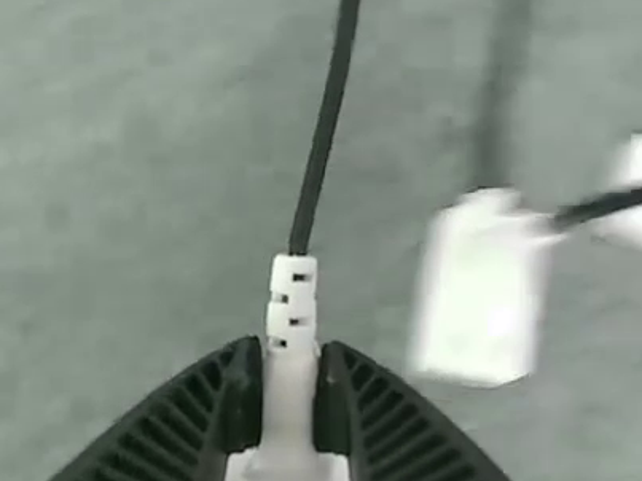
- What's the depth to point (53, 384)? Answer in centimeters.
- 21.3 centimeters.
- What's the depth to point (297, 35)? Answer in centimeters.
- 23.8 centimeters.
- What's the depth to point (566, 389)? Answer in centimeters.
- 21.8 centimeters.
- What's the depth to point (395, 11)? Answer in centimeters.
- 24.1 centimeters.
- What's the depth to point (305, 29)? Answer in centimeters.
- 23.9 centimeters.
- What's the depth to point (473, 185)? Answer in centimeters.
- 23.1 centimeters.
